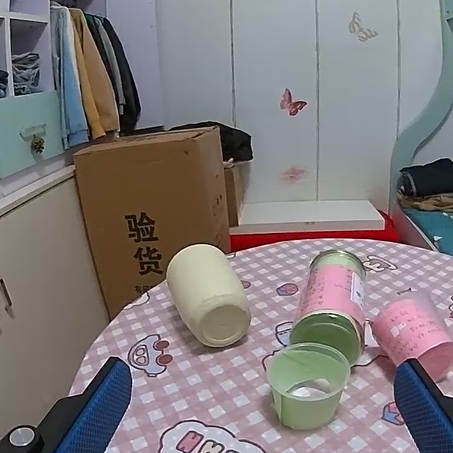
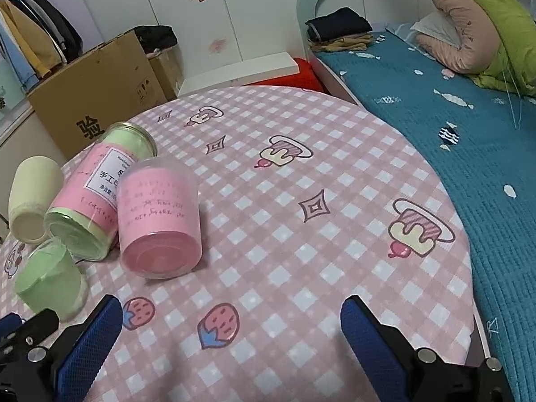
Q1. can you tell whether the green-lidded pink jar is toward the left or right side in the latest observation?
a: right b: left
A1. b

